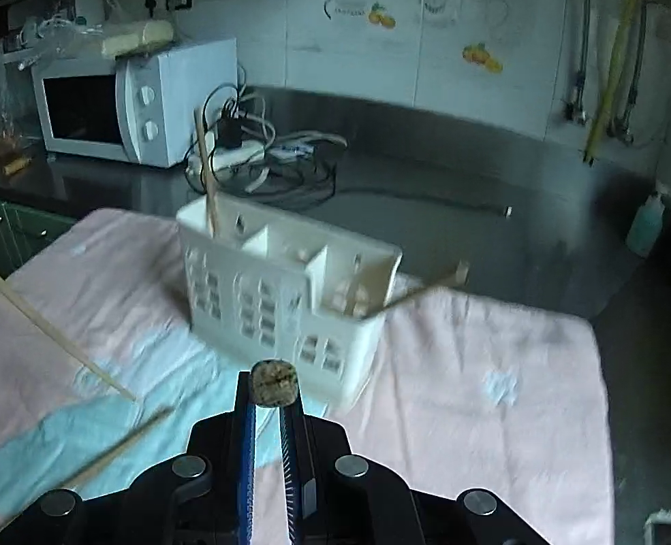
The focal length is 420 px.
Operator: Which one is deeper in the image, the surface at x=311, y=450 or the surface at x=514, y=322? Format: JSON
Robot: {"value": "surface at x=514, y=322"}
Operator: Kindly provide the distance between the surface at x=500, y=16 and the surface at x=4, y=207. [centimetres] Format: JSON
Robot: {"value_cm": 124.4}
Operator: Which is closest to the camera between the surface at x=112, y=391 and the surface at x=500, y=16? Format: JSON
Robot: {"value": "surface at x=112, y=391"}
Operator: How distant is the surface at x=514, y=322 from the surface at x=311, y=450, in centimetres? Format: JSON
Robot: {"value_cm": 48.3}
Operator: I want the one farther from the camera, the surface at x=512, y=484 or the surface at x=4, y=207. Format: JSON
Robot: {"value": "surface at x=4, y=207"}
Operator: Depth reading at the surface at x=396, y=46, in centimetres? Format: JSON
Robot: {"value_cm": 87.7}
